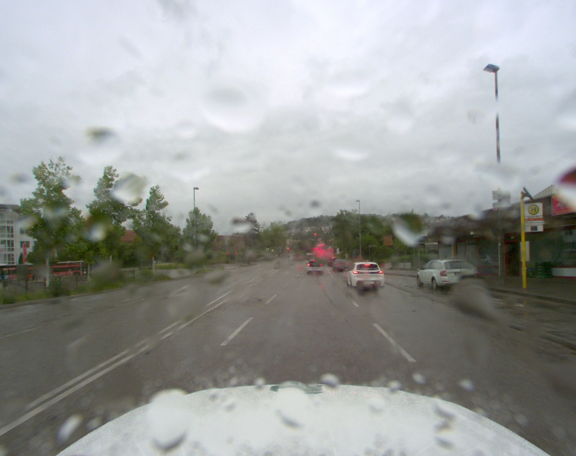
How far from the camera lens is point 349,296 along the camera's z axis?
12.8 m

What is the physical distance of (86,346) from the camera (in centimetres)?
574

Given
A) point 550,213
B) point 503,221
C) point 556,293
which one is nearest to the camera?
point 556,293

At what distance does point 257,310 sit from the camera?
978 centimetres

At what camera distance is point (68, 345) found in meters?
5.78

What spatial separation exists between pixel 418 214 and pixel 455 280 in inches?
2055

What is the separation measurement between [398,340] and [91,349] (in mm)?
5642

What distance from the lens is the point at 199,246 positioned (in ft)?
126

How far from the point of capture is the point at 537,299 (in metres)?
10.6

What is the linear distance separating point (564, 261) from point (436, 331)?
15.2m

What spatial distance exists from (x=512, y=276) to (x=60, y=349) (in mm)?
21555

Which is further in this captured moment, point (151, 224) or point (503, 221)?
point (151, 224)

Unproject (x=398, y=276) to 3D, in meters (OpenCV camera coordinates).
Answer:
(8.58, 3.75, 24.36)

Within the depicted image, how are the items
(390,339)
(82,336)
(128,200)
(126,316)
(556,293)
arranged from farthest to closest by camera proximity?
(128,200) > (556,293) > (126,316) > (82,336) > (390,339)

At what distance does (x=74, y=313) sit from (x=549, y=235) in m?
22.4

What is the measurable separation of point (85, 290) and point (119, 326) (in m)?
10.3

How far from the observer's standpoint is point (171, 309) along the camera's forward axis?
33.3 ft

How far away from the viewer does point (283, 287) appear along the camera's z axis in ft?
55.8

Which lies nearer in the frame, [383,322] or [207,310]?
[383,322]

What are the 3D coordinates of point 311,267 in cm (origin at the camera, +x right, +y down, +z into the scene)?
(243, 398, 3200)

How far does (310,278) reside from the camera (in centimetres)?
2431

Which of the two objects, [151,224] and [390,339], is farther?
[151,224]

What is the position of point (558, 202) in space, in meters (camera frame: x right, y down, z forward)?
(12.11, -1.07, 14.40)
